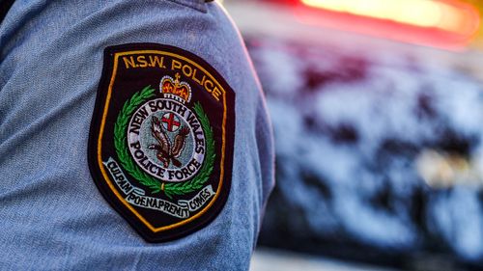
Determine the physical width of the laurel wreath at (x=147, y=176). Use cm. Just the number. 5.6
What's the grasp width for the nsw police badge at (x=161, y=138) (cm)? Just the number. 7.6
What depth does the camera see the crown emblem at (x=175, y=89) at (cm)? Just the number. 59.4
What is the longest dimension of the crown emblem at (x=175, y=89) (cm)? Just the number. 1.8
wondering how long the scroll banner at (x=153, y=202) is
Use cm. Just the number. 5.5
